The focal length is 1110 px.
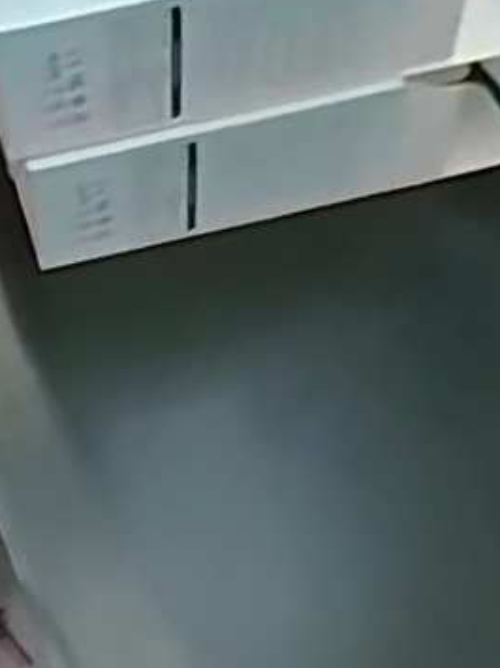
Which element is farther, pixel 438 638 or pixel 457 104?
pixel 457 104

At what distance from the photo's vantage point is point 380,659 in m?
0.46

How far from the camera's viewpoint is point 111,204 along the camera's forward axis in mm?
476

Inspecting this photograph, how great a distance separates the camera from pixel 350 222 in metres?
0.52

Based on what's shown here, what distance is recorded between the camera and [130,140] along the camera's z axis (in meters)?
0.46

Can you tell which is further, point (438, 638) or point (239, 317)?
point (239, 317)

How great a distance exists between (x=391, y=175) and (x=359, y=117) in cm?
3.8

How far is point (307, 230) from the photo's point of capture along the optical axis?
0.52 metres

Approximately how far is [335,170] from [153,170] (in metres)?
0.09

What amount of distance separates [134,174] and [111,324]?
75 millimetres

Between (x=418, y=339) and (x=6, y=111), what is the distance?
0.20m

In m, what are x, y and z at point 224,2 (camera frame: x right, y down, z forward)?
(-0.011, -0.122, 0.433)

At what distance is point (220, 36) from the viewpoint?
441 mm

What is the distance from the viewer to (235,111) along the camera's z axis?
1.536 ft

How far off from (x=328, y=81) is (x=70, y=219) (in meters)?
0.12

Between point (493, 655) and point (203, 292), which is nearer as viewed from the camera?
point (493, 655)

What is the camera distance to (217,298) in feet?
1.67

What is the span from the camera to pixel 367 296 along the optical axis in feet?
1.65

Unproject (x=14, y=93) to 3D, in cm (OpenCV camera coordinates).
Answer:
(-8.9, -9.0, 42.7)

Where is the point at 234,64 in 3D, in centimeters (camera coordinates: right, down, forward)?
(-0.7, -10.4, 45.2)

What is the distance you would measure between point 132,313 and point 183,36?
13.0cm
